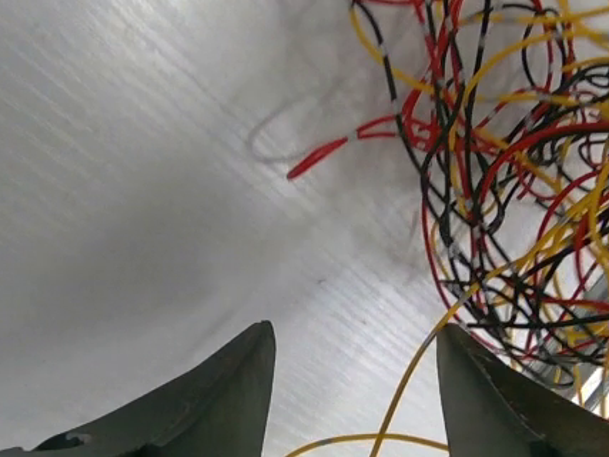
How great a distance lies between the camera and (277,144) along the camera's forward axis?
0.15 meters

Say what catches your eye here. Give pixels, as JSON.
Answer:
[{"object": "single yellow strand", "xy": [391, 407]}]

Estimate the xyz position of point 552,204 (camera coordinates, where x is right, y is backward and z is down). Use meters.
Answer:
(0.087, -0.191, -0.008)

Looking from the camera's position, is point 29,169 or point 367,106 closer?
point 29,169

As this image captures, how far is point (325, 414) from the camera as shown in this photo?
0.18 metres

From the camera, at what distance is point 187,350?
0.512 ft

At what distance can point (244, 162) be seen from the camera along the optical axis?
147 mm

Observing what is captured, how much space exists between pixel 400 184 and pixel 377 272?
0.03 m

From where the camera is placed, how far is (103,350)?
147 millimetres

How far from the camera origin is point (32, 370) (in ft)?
0.46

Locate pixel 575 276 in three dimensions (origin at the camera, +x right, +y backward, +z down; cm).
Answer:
(10.9, -21.7, 1.9)

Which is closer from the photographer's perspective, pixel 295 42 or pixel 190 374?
pixel 190 374

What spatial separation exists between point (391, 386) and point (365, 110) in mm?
96

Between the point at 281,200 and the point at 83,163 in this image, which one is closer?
the point at 83,163

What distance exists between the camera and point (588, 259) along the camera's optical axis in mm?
217

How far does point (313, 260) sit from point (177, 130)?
5.3cm

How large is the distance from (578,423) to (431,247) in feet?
0.35

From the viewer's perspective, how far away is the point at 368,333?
18.0 cm
